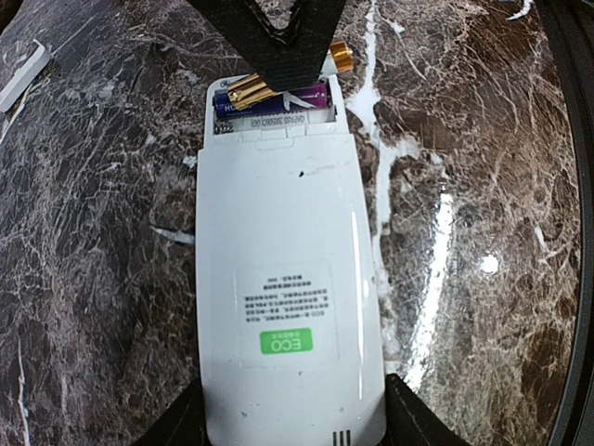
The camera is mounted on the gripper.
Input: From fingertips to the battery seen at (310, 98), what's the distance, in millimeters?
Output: 102
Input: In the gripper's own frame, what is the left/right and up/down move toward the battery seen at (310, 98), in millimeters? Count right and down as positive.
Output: [5, -84]
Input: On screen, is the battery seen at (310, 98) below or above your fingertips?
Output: above
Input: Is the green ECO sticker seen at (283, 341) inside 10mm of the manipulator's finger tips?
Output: nope
